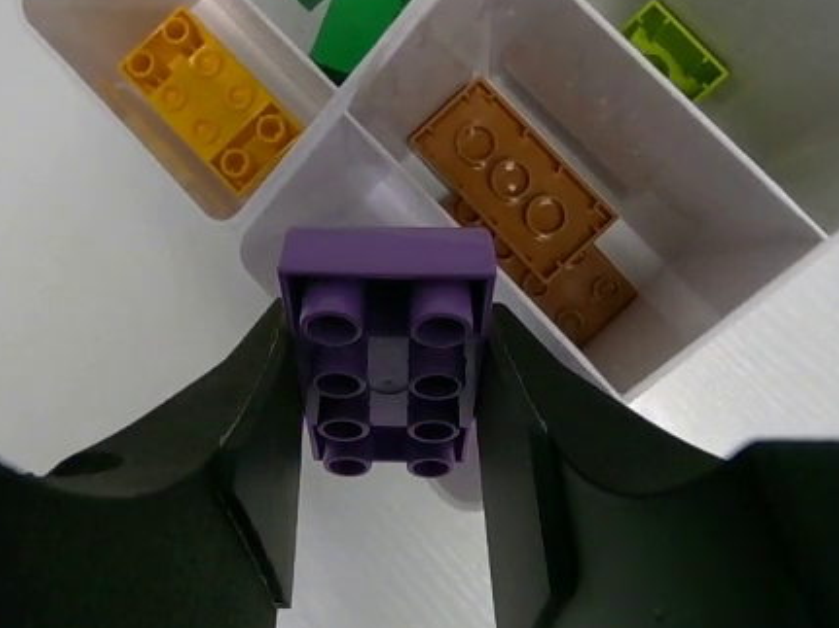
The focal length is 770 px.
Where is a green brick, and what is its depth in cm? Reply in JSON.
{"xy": [660, 37], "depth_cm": 22.9}
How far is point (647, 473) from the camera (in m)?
0.070
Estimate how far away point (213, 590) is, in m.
0.069
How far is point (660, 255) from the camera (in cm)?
24.9
